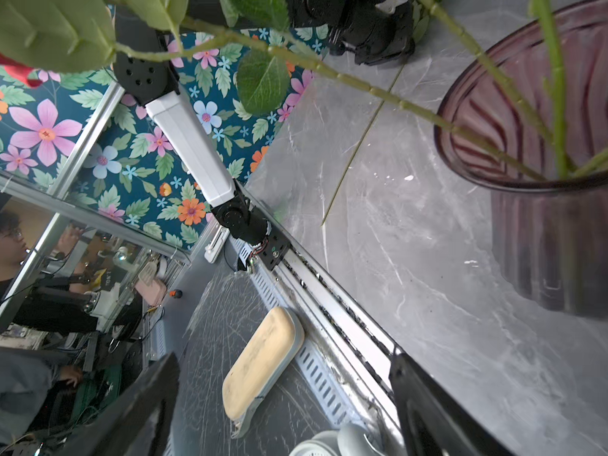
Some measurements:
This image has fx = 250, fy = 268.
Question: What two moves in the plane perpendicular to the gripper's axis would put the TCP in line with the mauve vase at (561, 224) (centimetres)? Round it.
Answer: Right: 15cm / up: 2cm

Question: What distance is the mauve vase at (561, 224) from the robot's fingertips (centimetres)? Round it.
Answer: Approx. 17cm

